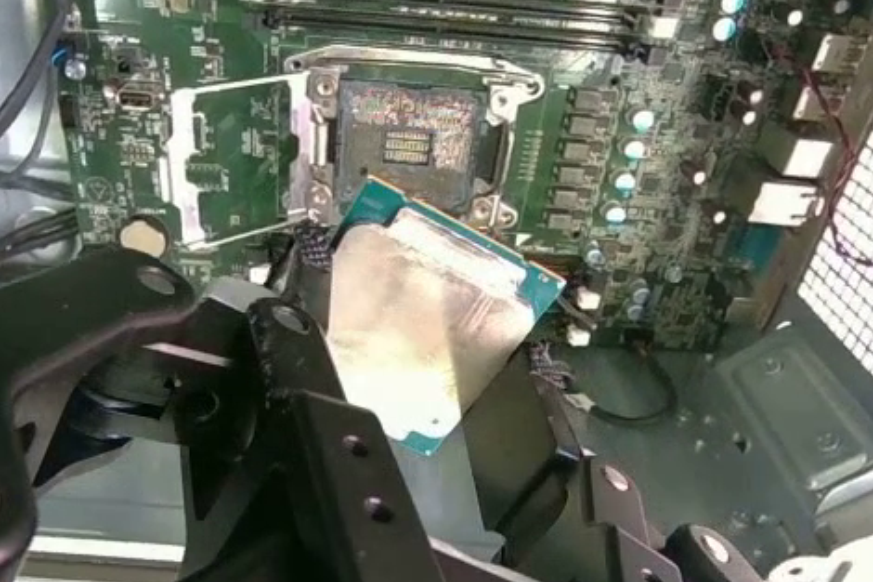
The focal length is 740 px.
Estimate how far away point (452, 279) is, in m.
0.14
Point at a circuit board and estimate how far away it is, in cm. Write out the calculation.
Pixel: (275, 66)
Edge pixels: (69, 137), (755, 137)
Span in pixels = 755 - 69 = 686 px
Real span ~ 28.3 cm
Depth = focal length * real span / span in pixels = 740 * 28.3 / 686 = 30.5 cm
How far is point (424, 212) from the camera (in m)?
0.14
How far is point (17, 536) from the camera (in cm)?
6.2
